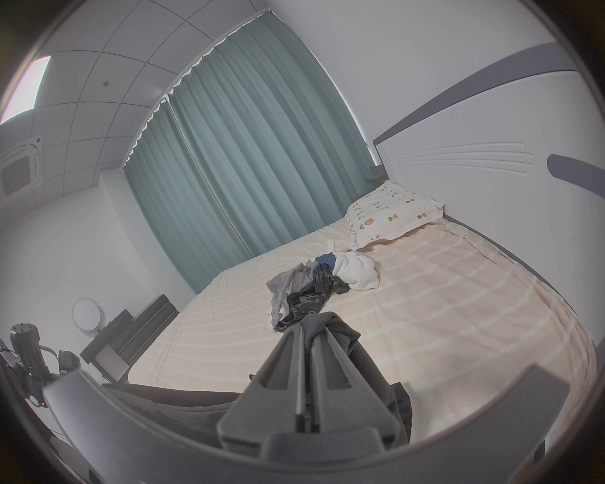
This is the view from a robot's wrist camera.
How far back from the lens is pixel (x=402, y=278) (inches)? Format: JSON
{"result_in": 18}
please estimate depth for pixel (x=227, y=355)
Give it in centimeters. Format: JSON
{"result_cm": 52}
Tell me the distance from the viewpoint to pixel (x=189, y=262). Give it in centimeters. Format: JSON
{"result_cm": 235}
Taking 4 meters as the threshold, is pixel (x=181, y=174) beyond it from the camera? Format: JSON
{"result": false}
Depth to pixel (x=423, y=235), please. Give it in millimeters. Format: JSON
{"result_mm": 564}
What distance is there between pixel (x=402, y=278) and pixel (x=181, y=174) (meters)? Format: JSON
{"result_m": 2.50}
